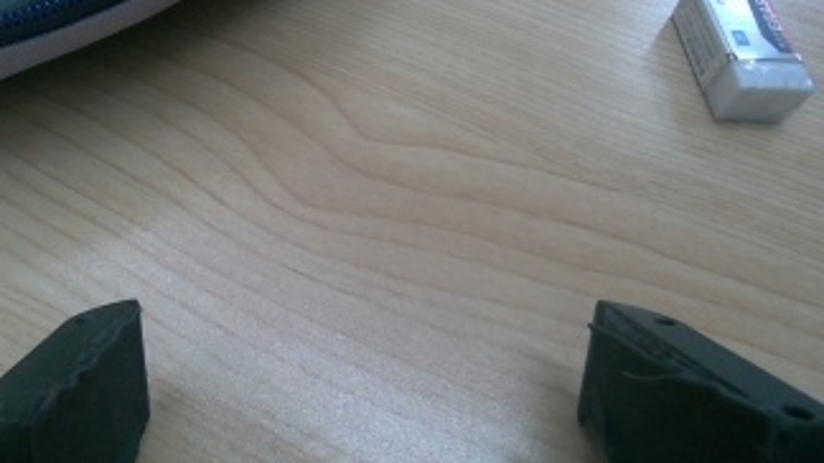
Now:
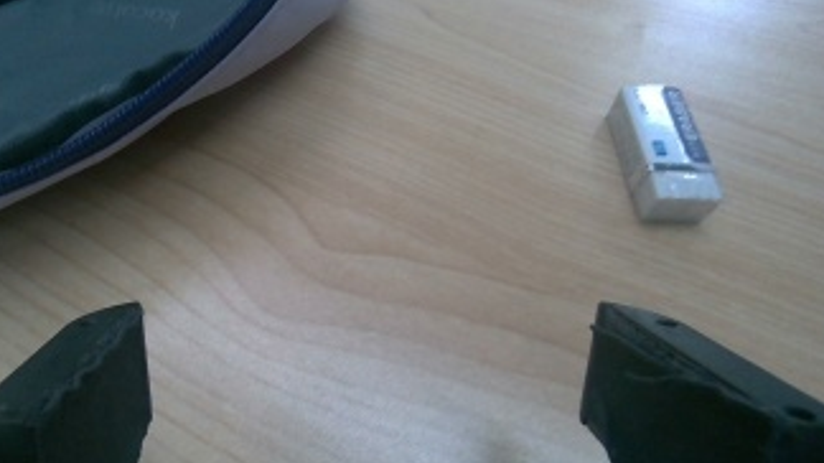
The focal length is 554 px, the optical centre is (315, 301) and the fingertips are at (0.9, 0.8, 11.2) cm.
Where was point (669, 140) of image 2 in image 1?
[751, 30]
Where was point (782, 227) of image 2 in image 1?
out of view
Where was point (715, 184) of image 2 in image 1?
[805, 74]
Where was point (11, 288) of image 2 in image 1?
[11, 174]
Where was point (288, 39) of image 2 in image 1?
out of view
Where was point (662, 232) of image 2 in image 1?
[740, 131]
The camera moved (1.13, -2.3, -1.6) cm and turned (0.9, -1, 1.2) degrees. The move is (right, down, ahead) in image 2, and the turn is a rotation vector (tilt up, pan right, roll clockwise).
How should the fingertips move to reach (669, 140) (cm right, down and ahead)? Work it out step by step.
Match in image 1: (751, 30)
Lens distortion: small
Without the rotation = (751, 30) rotated by (-0.9, 1, -1.2) degrees = (758, 28)
Parallax in y = 28 - 140 = -112 px
Pixels from centre = 28 - 301 = -273 px
Depth = (focal length · move down - pixels from centre · move ahead) / parallax = (554 · (-2.3) - (-273) · (-1.6)) / (-112) = (-1274.2 - 436.8) / (-112) = -1711 / (-112) = 15.3 cm
Right of the camera = (x - centre x) · depth / focal length = (669 - 315) · 15.3 / 554 = 9.8 cm
Down from the camera = (y - centre y) · depth / focal length = (140 - 301) · 15.3 / 554 = -4.4 cm
From the fingertips = (right, down, depth) - fingertips = (9.8, -4.4, 15.3) - (0.9, 0.8, 11.2) = (8.9, -5.2, 4.1) cm
If I closed now, would that point be between the fingertips? no
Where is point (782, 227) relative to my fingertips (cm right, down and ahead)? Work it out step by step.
Match in image 1: out of view, so can't triangulate
Estimated depth ≈ 14.9 cm
Right of the camera = (x - centre x) · depth / focal length = (782 - 315) · 14.9 / 554 = 12.6 cm
Down from the camera = (y - centre y) · depth / focal length = (227 - 301) · 14.9 / 554 = -2.0 cm
From the fingertips = (right, down, depth) - fingertips = (12.6, -2.0, 14.9) - (0.9, 0.8, 11.2) = (11.7, -2.8, 3.7) cm
If I closed now, would that point be between the fingertips? no
